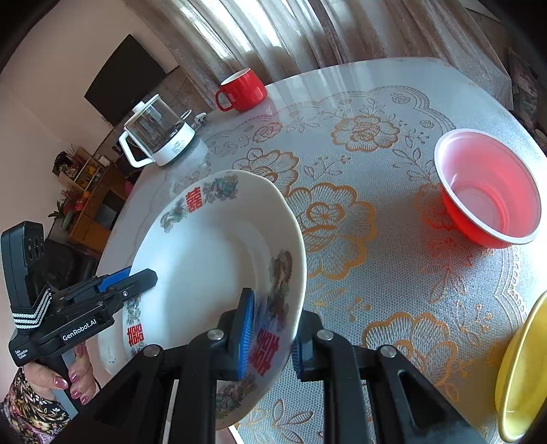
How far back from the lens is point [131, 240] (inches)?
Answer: 14.9
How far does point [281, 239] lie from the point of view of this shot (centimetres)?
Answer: 11.8
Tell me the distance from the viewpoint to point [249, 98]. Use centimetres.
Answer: 39.3
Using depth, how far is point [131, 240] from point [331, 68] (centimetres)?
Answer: 62.4
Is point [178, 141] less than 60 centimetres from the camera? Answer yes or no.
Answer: Yes
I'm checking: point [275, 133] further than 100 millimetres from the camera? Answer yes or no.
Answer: Yes
